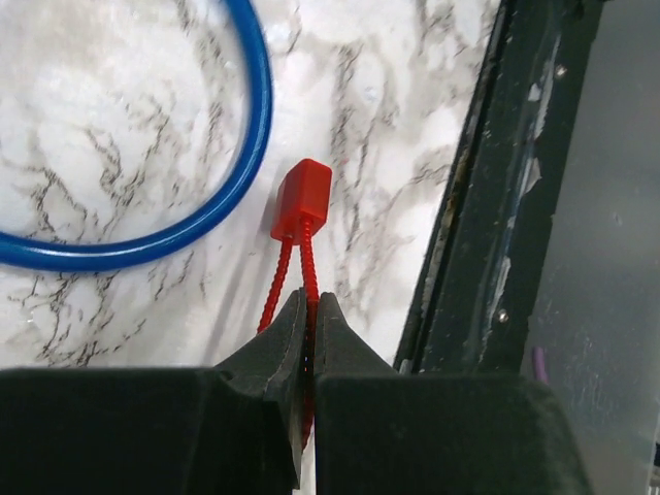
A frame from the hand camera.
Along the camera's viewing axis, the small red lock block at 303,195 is 18 centimeters out.
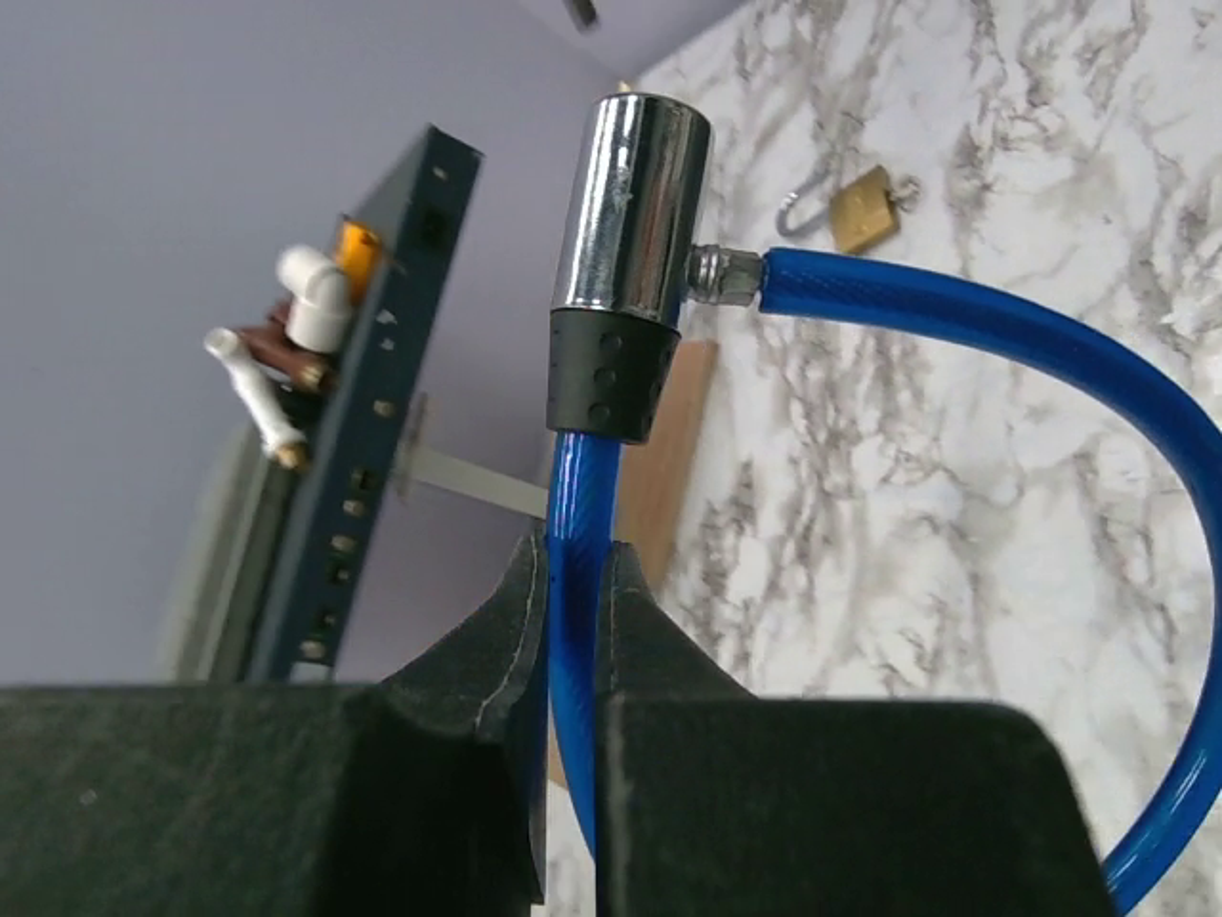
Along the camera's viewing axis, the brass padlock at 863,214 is 61 centimeters out.
